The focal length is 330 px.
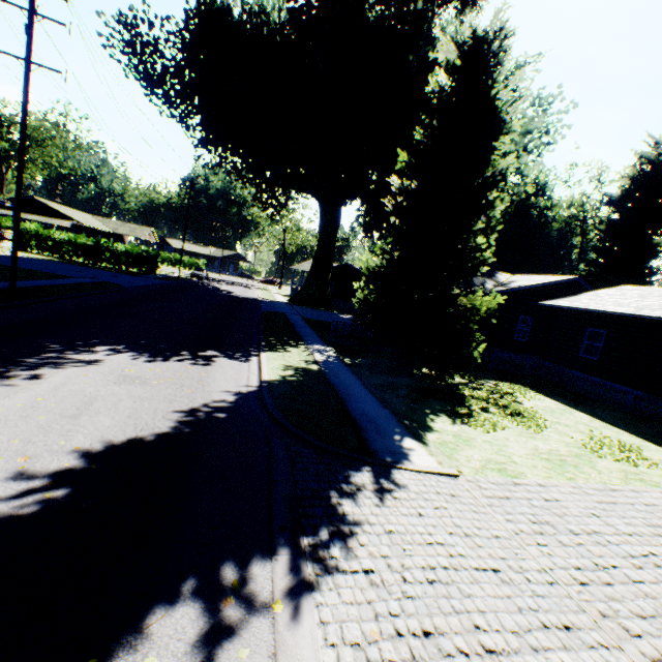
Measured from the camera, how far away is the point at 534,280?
22.2 metres

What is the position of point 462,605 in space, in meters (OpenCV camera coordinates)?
(1.36, 2.84, 3.42)

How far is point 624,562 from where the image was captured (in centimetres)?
475

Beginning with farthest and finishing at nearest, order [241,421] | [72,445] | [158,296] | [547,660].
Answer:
[158,296] → [241,421] → [72,445] → [547,660]

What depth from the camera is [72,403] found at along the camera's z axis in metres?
5.98

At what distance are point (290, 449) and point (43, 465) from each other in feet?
11.2

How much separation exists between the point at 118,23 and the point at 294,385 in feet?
118

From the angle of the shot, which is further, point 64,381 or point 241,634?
point 64,381

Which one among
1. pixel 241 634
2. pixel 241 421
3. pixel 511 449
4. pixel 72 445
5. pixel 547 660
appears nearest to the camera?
pixel 241 634

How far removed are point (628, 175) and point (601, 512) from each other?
4401cm

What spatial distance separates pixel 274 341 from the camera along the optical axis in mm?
14594

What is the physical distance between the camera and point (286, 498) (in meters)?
4.61

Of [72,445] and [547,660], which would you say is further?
[72,445]

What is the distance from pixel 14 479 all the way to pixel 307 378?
6957 mm

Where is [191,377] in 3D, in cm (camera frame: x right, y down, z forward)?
(-361, 119, 858)

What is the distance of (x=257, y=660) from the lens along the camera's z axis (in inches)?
103

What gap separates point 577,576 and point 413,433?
11.9 feet

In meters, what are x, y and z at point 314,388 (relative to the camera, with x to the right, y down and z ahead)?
(-0.45, 1.62, 9.34)

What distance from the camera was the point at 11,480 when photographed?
12.9ft

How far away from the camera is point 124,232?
57.6 metres

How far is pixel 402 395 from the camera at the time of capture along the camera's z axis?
35.5 ft

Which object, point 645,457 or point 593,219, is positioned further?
point 593,219

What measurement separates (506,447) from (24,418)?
9.77 metres
